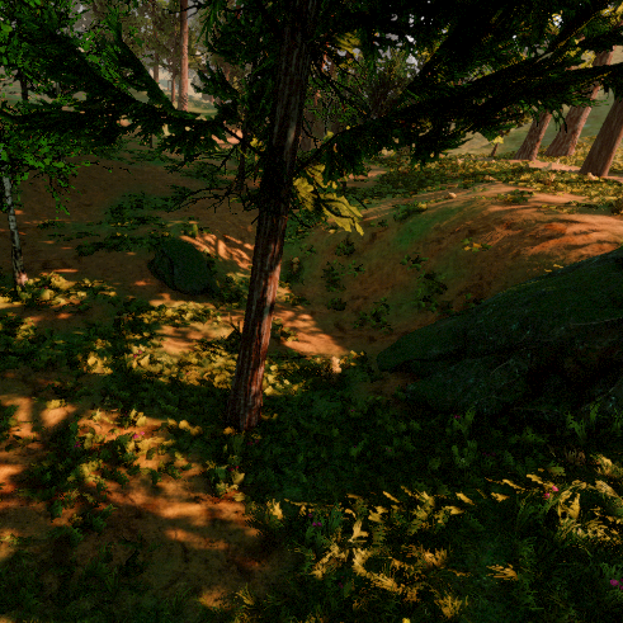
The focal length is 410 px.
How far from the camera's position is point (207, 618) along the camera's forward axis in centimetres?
367

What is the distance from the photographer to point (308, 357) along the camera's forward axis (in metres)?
9.99

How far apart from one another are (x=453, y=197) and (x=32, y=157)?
1187 centimetres

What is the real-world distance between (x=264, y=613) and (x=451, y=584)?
1829mm

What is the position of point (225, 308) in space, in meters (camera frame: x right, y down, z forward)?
(-2.45, -0.06, 11.27)

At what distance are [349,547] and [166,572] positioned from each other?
81.6 inches

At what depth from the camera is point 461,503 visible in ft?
16.2

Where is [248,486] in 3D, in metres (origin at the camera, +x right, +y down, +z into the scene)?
(-0.95, 2.59, 5.76)

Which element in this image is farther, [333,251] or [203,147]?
[333,251]

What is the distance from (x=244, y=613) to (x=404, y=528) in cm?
198

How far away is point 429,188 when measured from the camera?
18.2m

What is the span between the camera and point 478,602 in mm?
3644

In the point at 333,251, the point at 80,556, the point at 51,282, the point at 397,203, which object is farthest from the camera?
the point at 397,203

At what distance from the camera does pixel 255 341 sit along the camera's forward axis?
641 cm

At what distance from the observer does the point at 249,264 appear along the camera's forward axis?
1474 cm

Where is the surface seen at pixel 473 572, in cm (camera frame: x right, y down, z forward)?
(158, 256, 395)

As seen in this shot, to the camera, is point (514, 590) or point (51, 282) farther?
point (51, 282)

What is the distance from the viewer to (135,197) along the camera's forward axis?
676 inches

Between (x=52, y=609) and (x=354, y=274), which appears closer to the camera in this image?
(x=52, y=609)

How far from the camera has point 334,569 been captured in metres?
4.10

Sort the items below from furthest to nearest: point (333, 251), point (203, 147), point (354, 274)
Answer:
point (333, 251), point (354, 274), point (203, 147)

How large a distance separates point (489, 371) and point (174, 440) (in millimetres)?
5174

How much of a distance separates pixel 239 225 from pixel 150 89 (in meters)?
10.1
